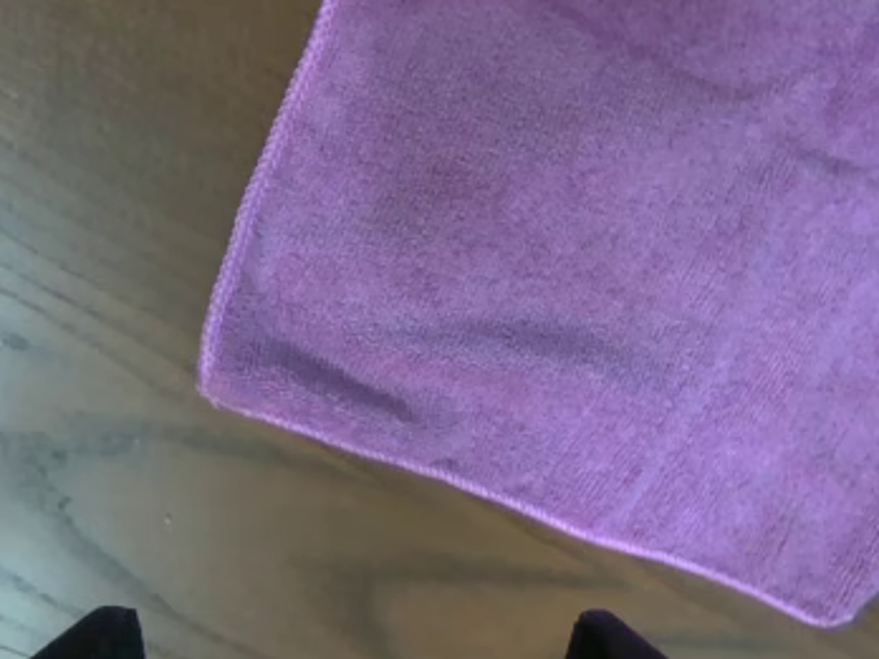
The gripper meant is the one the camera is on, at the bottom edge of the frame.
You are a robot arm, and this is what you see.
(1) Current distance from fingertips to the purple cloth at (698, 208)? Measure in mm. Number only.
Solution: 222
